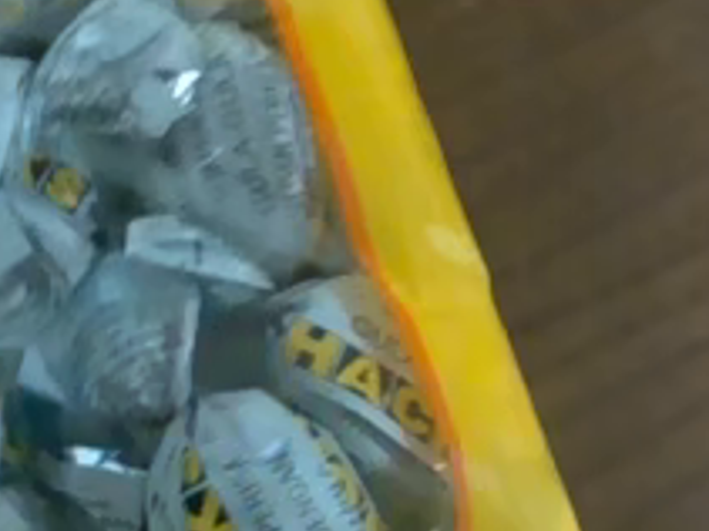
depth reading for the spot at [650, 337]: 128 mm.
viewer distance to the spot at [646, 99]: 132 mm.
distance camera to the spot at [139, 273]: 96 mm.
